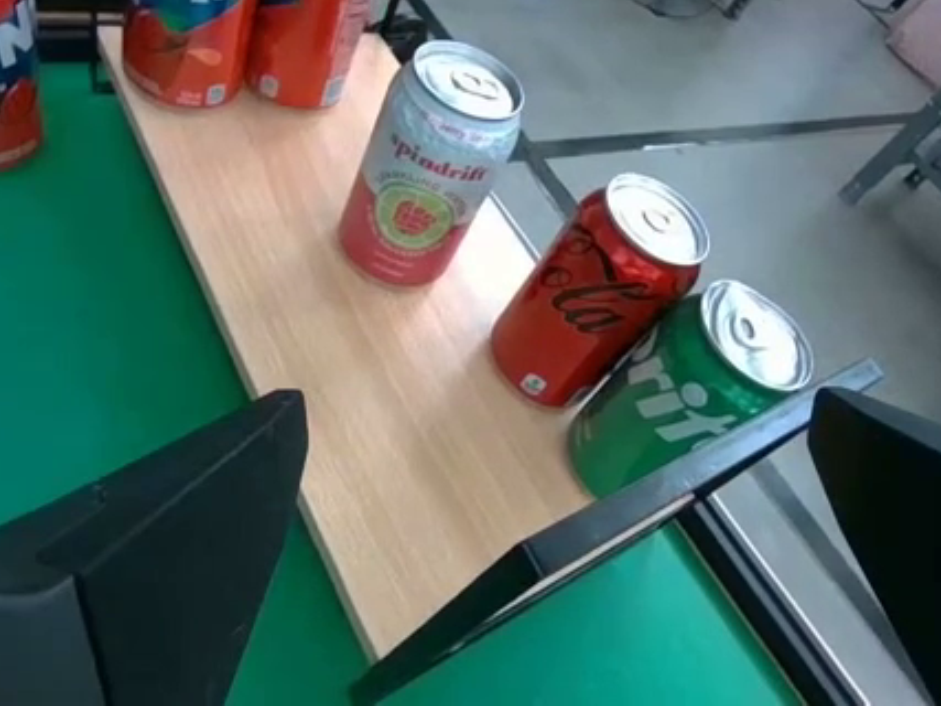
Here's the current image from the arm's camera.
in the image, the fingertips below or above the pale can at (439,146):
Below.
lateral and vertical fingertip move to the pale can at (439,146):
Left by 40 millimeters; up by 8 millimeters.
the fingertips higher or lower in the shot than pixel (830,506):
Higher.
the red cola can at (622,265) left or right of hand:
Right.
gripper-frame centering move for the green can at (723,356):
Right by 76 millimeters; down by 65 millimeters.
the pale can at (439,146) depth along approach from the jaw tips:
230 millimeters.
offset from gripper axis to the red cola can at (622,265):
Right by 40 millimeters; down by 39 millimeters.
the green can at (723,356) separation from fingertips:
192 millimeters.
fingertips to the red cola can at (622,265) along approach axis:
201 millimeters.
